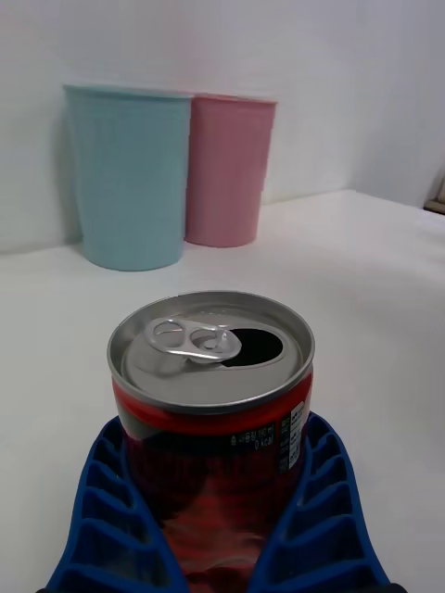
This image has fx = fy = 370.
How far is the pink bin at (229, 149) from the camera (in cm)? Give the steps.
Actual span ≈ 22.4 cm
Edge pixels: (219, 247), (234, 97)
Apparent span = √((234 − 219)² + (247 − 97)²) = 151 px
Depth = focal length × actual span / apparent span = 370 × 22.4 / 151 = 54.9 cm
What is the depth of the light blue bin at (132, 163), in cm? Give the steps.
Actual span ≈ 22.5 cm
Edge pixels: (121, 270), (127, 89)
Apparent span = √((127 − 121)² + (270 − 89)²) = 181 px
Depth = focal length × actual span / apparent span = 370 × 22.5 / 181 = 46.0 cm
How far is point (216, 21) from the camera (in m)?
0.589
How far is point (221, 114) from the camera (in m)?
0.512
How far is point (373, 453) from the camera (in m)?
0.280
